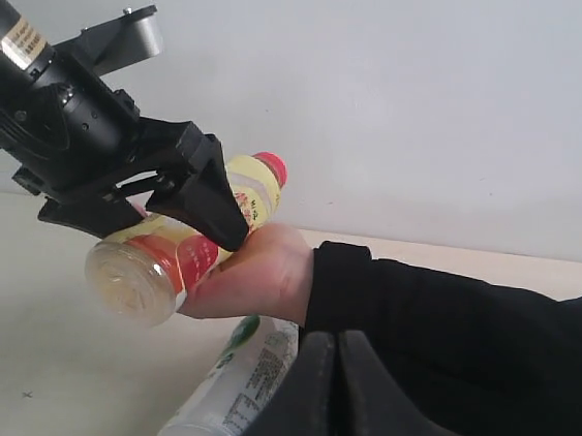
If the camera had to face the black sleeve at (548, 381) squarely, which way would it rotate, right or left?
Right.

Cropping away the lower part of the picture bit by bit, which of the bottle at (143, 269) or the black sleeve at (548, 381) is the last to remain?
The bottle.

In pixel coordinates where y counts downward from the top row, which of the black sleeve at (548, 381) or the bottle at (143, 269) has the larger y value?
The black sleeve.

If you nudge a selection box from the bottle at (143, 269) to the black sleeve at (548, 381) on this image using arrow keys, do you press right or left?
Right.

